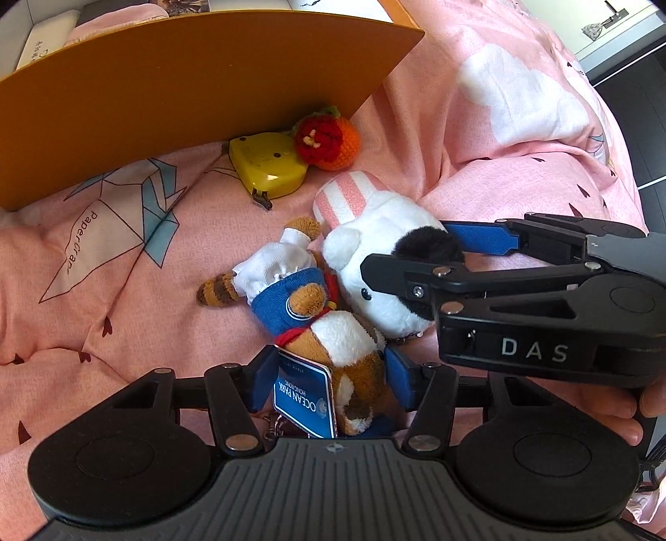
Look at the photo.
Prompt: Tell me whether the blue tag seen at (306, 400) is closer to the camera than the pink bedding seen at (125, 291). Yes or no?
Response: Yes

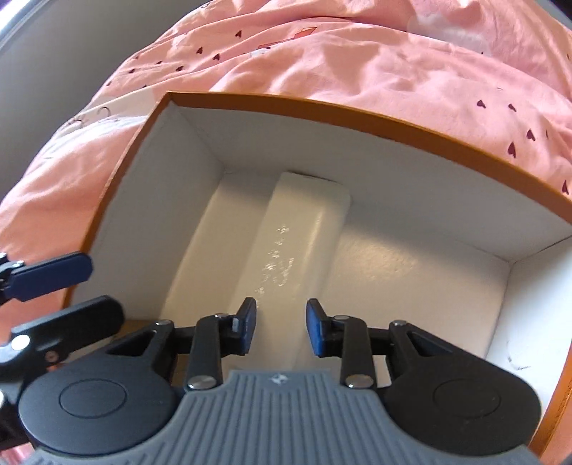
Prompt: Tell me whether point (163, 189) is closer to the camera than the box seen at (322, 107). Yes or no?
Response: No

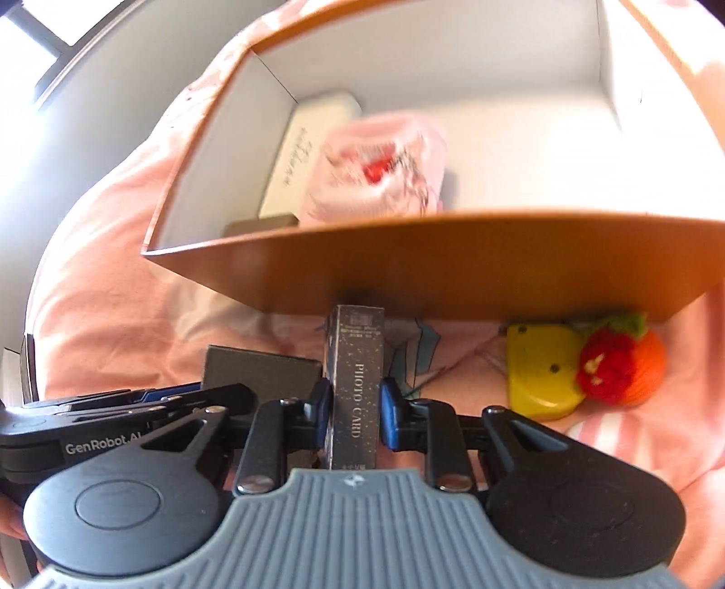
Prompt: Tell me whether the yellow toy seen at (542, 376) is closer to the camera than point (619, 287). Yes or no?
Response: No

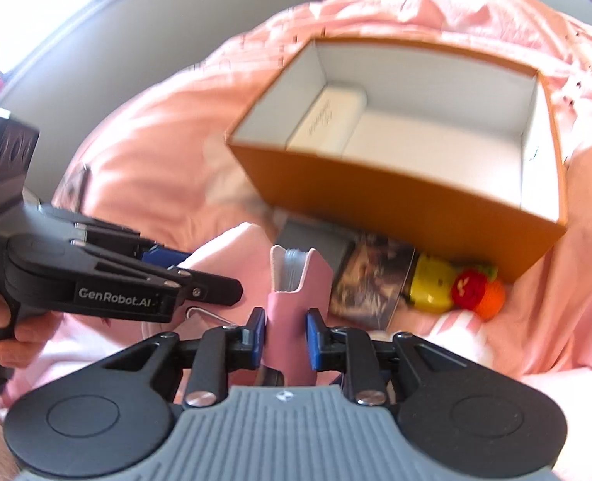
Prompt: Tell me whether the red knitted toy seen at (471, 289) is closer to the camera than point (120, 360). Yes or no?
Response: No

